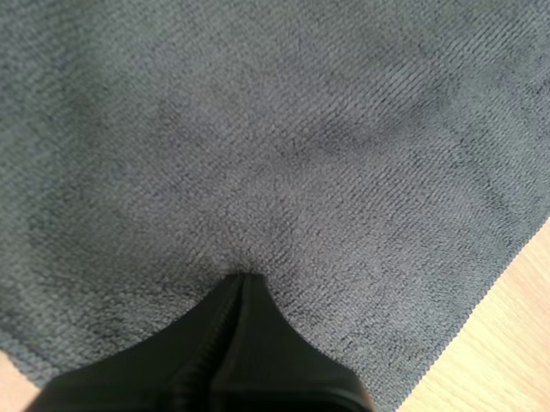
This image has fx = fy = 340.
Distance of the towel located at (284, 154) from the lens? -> 122 millimeters
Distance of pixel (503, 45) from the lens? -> 142 millimeters
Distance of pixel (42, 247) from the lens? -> 98 millimeters
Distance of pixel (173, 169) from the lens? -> 111 millimeters
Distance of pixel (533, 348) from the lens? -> 176 millimeters
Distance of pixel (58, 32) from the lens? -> 93 millimeters
